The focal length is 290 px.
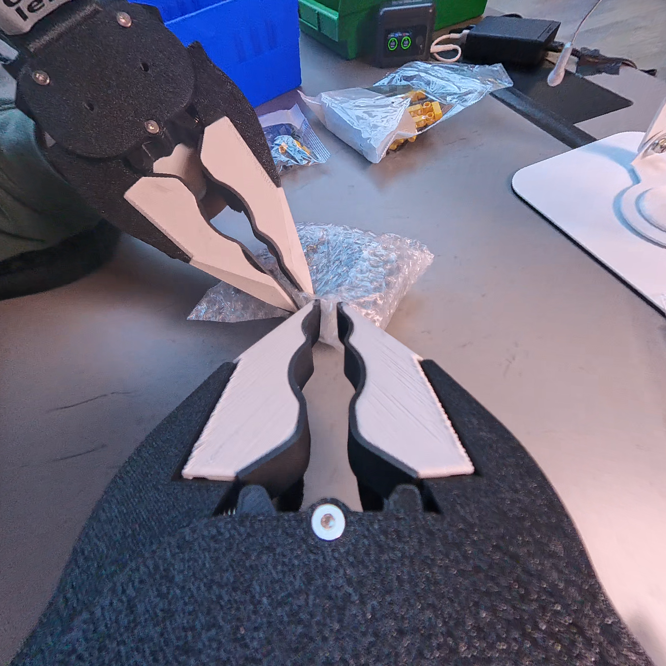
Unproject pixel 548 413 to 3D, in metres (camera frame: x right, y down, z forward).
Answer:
(0.131, 0.049, 0.178)

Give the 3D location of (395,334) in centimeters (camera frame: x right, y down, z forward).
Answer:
(4.6, 0.1, 21.4)

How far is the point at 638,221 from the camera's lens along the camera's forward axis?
23.7 cm

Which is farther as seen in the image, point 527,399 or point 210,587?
point 527,399

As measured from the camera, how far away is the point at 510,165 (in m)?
0.30

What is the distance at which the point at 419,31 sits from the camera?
396 mm

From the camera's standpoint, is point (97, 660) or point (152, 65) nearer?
point (97, 660)

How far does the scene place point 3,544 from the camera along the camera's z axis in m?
0.17

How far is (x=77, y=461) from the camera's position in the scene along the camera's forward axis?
187mm

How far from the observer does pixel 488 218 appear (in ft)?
0.87

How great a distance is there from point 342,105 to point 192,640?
1.359ft

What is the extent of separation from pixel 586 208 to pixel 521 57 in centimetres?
29.3

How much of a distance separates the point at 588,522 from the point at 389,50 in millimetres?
563

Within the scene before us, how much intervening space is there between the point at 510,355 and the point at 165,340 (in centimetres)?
25.4

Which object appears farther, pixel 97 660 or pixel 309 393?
pixel 309 393

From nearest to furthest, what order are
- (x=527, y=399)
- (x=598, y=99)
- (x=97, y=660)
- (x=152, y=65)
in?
(x=97, y=660) < (x=152, y=65) < (x=527, y=399) < (x=598, y=99)

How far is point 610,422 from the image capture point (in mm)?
173

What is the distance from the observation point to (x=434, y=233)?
262mm

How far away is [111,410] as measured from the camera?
0.20 meters

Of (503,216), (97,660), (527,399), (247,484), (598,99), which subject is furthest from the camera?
(598,99)

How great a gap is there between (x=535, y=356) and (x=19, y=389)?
37.3cm

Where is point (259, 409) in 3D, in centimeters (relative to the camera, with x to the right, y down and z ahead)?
(-2.0, 2.1, 7.8)

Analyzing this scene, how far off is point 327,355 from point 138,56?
0.18 metres
